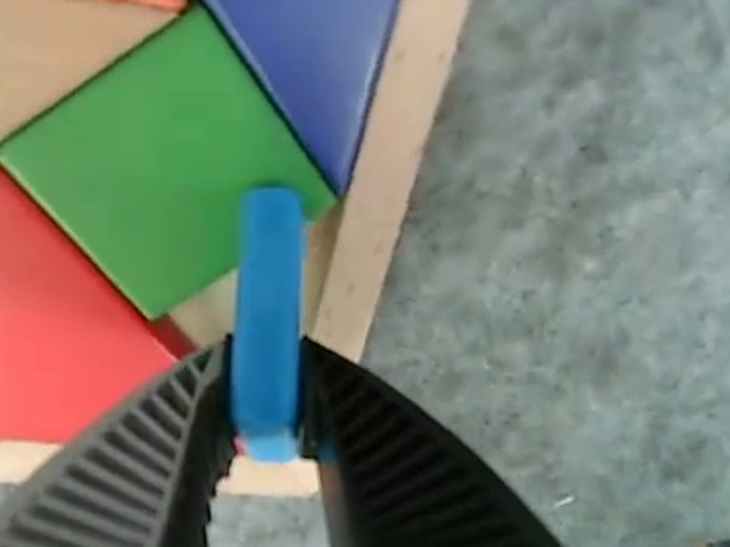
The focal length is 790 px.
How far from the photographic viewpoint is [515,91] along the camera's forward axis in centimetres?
11.8

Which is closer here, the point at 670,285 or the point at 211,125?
the point at 211,125

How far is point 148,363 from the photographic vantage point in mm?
134

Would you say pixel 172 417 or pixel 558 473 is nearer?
pixel 172 417

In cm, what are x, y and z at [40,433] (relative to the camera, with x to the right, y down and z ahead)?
(-5.7, 2.8, 13.9)

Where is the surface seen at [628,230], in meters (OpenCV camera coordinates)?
(0.046, -0.008, 0.142)

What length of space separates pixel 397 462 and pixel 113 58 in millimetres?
63

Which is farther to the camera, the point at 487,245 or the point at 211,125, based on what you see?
the point at 487,245

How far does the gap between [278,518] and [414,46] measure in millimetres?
115

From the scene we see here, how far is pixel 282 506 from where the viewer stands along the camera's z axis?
0.177 meters

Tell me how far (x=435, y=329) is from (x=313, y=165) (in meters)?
0.043

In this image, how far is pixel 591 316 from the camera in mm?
155

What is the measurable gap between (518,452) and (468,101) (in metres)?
0.093

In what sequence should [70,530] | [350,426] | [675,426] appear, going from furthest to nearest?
1. [675,426]
2. [350,426]
3. [70,530]

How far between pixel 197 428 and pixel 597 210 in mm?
77

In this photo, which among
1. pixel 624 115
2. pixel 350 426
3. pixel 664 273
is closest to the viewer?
pixel 350 426

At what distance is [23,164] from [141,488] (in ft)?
0.159

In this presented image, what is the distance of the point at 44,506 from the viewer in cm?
8.7

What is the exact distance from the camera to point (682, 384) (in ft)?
0.584

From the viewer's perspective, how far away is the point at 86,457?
0.307 feet

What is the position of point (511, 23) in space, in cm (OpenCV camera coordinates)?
(2.1, -3.5, 11.1)

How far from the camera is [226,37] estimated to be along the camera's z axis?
10.3cm

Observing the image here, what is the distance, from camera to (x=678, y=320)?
0.534 feet
